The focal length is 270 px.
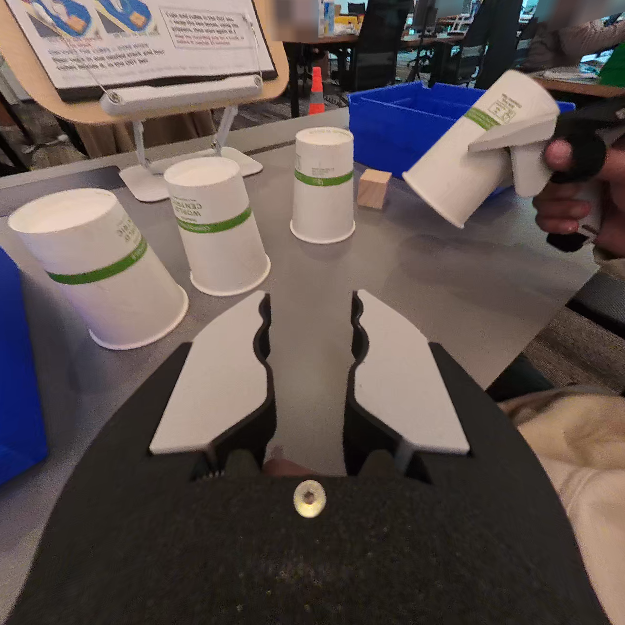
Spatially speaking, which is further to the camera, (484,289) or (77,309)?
(484,289)

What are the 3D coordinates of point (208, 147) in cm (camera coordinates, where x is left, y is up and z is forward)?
(23.0, 36.5, 59.0)

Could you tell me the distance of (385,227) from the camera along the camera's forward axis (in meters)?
0.366

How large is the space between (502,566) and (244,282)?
0.879 ft

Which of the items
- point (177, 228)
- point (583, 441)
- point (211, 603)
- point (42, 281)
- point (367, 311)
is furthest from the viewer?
point (177, 228)

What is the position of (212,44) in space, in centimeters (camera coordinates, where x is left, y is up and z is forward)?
(13.5, 36.1, 36.1)

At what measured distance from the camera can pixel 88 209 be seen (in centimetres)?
18.3

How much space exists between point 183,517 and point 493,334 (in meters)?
0.274

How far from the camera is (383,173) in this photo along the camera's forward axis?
0.394 metres

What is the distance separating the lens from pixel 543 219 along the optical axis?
26.6 cm

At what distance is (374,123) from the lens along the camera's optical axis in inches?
17.65

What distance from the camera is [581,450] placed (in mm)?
241

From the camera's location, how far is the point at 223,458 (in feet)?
0.210

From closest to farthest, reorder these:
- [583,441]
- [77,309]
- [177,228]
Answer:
[77,309]
[583,441]
[177,228]

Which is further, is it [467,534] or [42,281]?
[42,281]

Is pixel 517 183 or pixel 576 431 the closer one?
pixel 517 183

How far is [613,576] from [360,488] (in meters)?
0.226

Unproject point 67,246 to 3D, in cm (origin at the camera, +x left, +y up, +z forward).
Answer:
(15.8, 4.3, 17.3)

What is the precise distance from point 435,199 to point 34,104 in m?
6.069

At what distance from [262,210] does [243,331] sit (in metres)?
0.346

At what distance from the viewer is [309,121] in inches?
28.48

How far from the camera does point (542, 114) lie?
8.44 inches

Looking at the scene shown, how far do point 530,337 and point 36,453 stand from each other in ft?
1.244
